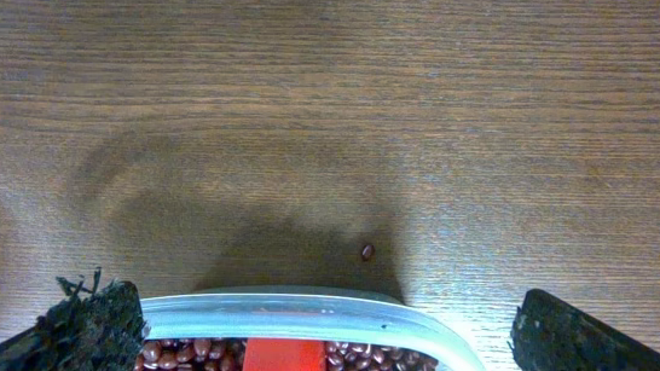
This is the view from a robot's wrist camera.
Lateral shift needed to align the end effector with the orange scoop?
0.8 in to the left or so.
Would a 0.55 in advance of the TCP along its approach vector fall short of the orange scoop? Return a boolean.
true
